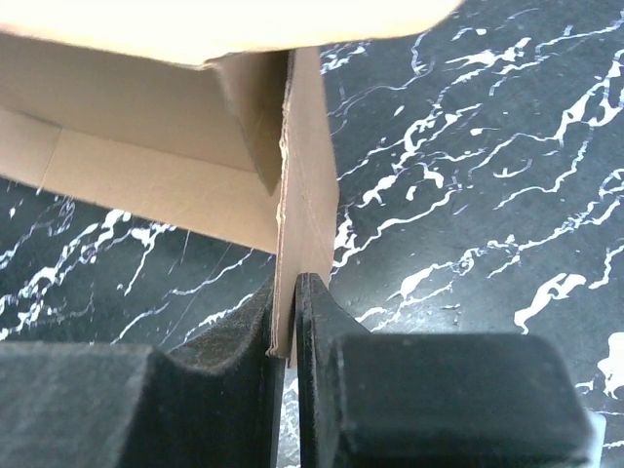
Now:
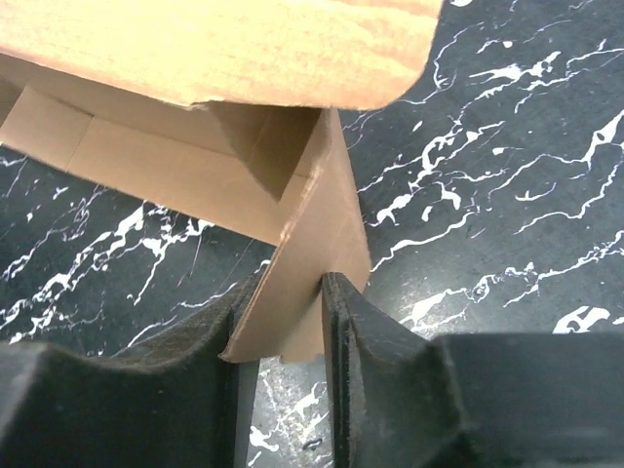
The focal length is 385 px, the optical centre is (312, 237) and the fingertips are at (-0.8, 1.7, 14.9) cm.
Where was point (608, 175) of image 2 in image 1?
[578, 151]
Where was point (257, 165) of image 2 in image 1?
[256, 148]
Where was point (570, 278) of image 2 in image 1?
[548, 248]
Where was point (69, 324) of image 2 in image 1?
[58, 317]
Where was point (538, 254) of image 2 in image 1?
[518, 227]
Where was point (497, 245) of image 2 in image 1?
[479, 220]
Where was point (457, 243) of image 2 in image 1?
[441, 219]
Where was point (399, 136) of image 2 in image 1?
[381, 120]
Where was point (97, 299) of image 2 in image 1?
[87, 292]
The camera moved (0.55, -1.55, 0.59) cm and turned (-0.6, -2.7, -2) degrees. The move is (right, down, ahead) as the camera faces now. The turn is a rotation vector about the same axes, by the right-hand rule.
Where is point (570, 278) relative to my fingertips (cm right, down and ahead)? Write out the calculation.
In image 1: (548, 248)
Lens distortion: small
Corrected for the turn = (548, 248) rotated by (0.6, 2.7, 2) degrees = (573, 253)
Disparity in y = 253 − 278 = -25 px
Pixels from centre = 253 − 237 = 16 px
Depth = (focal length × move down − pixels from centre × move ahead) ÷ disparity = (385 × (-1.55) − 16 × 0.59) ÷ (-25) = (-596.75 − 9.44) ÷ (-25) = -606.19 ÷ (-25) = 24.2 cm
Right of the camera ≈ 16.5 cm
Down from the camera ≈ 2.6 cm
Offset = (right, down, depth) − fingertips = (16.5, 2.6, 24.2) − (-0.8, 1.7, 14.9) = (17.3, 0.9, 9.3) cm
Between the fingers? no
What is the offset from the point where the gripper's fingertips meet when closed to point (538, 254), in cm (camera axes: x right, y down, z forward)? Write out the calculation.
In image 1: (518, 227)
Lens distortion: small
Corrected for the turn = (518, 227) rotated by (0.6, 2.7, 2) degrees = (542, 230)
Disparity in y = 230 − 254 = -24 px
Pixels from centre = 230 − 237 = -7 px
Depth = (focal length × move down − pixels from centre × move ahead) ÷ disparity = (385 × (-1.55) − (-7) × 0.59) ÷ (-24) = (-596.75 − (-4.13)) ÷ (-24) = -592.62 ÷ (-24) = 24.7 cm
Right of the camera ≈ 14.7 cm
Down from the camera ≈ 1.1 cm
Offset = (right, down, depth) − fingertips = (14.7, 1.1, 24.7) − (-0.8, 1.7, 14.9) = (15.5, -0.6, 9.8) cm
Between the fingers? no
